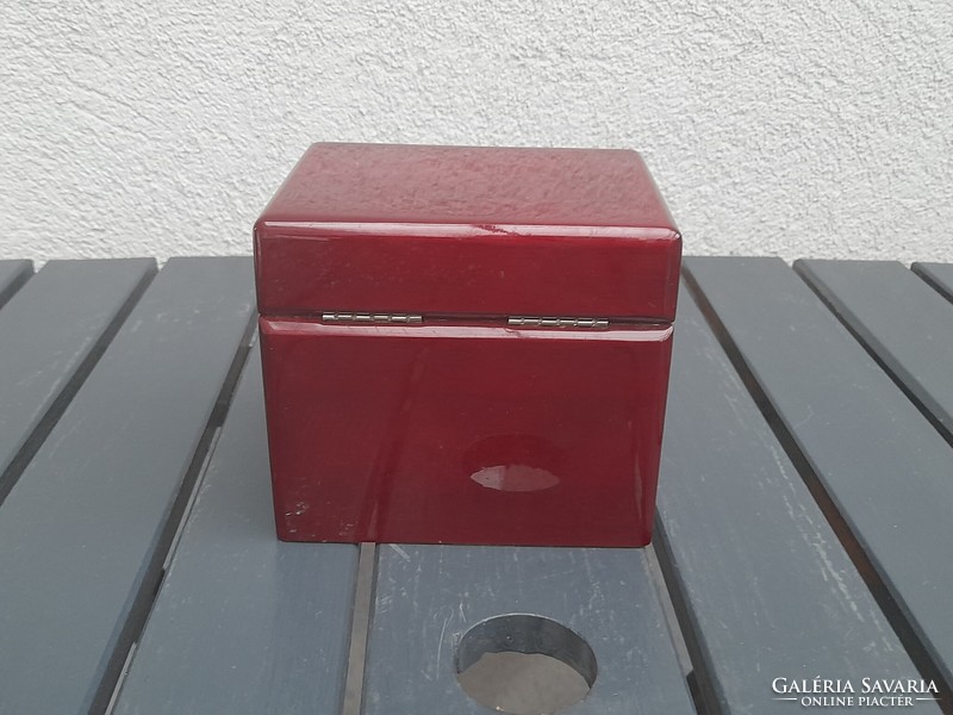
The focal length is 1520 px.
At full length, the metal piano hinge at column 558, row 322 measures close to 4 cm.
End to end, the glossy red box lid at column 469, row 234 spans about 15 cm.
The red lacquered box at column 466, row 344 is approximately 15 cm in width.
